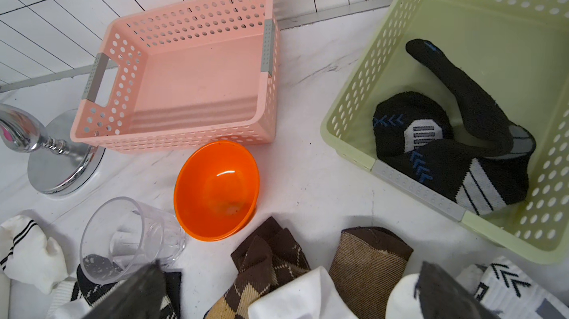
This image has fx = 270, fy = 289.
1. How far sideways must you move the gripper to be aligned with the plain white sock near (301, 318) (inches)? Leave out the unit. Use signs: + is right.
0.4
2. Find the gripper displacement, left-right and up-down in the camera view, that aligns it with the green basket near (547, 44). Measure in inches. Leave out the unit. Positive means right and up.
(12.4, 1.0)
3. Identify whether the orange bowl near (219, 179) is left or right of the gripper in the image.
left
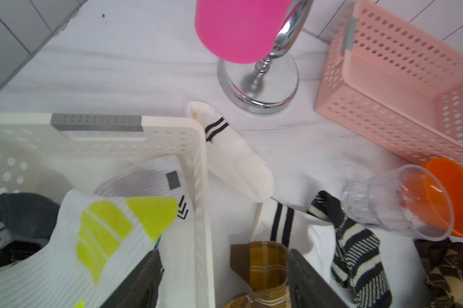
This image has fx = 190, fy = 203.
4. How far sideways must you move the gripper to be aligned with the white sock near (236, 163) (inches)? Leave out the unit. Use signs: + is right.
1.1
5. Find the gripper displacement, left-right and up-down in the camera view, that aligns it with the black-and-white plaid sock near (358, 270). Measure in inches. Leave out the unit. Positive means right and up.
(7.2, -5.9)
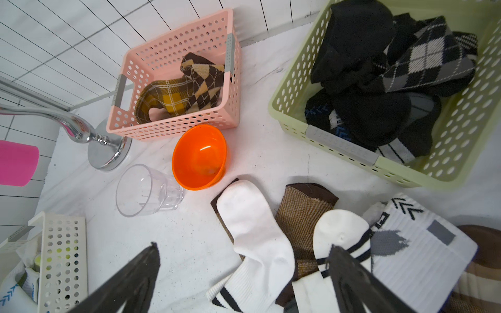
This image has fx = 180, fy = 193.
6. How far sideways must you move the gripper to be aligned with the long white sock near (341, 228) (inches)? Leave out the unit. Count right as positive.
4.8
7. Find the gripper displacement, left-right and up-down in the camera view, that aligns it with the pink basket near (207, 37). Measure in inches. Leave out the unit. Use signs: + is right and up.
(-3.3, 5.3)
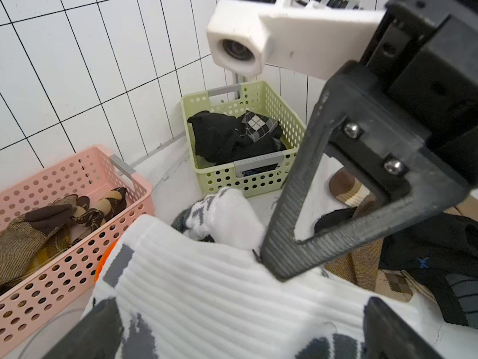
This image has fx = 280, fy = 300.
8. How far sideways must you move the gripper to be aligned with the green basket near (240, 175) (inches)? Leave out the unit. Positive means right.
0.7
